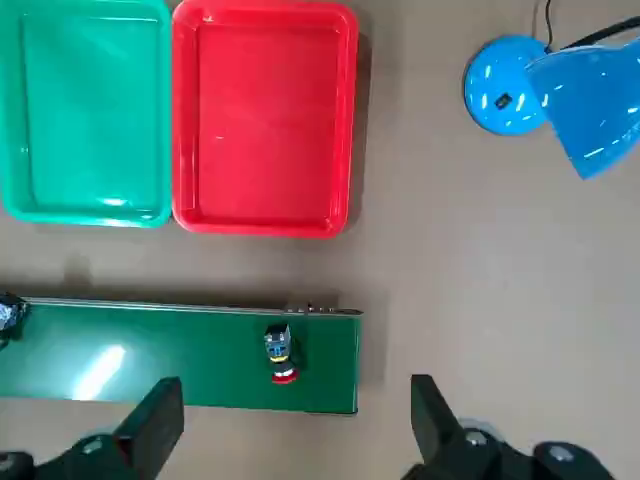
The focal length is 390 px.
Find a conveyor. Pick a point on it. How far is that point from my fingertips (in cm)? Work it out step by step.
Where the fingertips would meet: at (300, 377), depth ≈ 15.6 cm
Conveyor: at (179, 355), depth ≈ 57.2 cm
Ahead = object depth − fingertip depth = 57.2 − 15.6 = 41.6 cm
Right of the fingertips ≈ -20.2 cm
Down from the fingertips ≈ 11.4 cm
Total distance = √(ahead² + right² + down²) = √(41.6² + (-20.2)² + 11.4²) = 47.6 cm
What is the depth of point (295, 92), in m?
0.58
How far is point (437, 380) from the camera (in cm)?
64.1
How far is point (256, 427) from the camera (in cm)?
66.1
